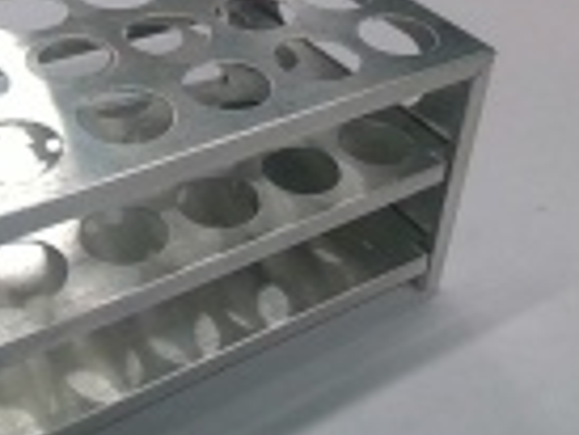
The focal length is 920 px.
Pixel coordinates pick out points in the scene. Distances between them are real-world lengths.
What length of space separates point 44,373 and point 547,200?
0.167 m

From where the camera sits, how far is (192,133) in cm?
17.3

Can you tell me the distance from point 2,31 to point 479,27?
0.762 ft

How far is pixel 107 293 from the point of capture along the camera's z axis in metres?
0.181

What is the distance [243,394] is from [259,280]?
0.027 m

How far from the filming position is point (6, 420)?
189 millimetres

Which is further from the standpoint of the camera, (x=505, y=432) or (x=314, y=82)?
(x=505, y=432)

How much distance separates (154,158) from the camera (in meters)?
0.167

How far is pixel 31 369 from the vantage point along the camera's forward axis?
195mm

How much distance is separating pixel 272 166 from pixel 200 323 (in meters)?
0.039

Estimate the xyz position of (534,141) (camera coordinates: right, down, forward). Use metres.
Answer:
(0.084, -0.027, 0.315)

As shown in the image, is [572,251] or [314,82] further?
[572,251]

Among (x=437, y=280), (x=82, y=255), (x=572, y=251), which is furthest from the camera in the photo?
(x=572, y=251)

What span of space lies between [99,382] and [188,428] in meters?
0.025

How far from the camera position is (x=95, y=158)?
0.542ft

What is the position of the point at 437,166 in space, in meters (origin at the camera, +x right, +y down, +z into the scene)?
(0.036, -0.013, 0.226)

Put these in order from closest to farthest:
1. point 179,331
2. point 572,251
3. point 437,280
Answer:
point 179,331 < point 437,280 < point 572,251

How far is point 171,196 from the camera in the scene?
0.203 m

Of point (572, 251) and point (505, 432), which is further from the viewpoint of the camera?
point (572, 251)

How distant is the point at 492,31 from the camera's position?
37.3 cm

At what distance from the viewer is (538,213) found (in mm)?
284

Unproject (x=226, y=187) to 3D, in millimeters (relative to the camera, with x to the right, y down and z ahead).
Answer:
(-14, -7, 207)

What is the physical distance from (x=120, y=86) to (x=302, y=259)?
0.072 meters
